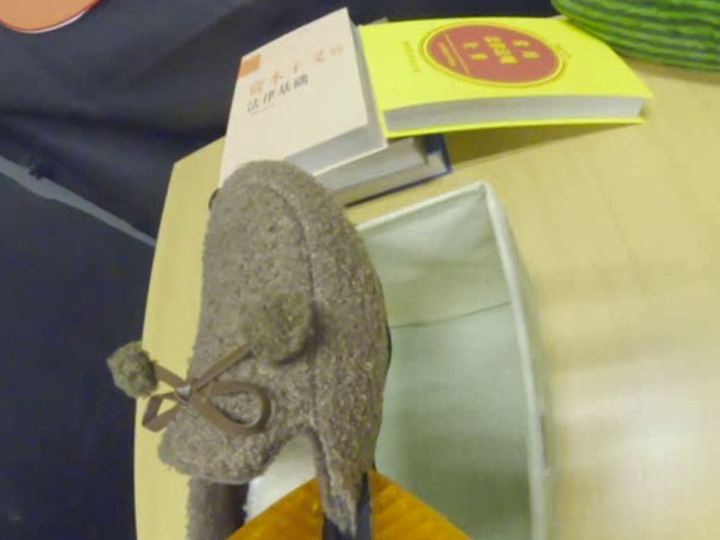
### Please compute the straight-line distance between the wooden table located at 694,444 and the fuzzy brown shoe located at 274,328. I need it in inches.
12.5in

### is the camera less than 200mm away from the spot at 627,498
no

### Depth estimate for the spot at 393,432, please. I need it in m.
0.353m

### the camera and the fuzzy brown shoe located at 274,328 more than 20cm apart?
no

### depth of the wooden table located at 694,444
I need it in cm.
23.6cm

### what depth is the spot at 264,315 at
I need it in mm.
136mm

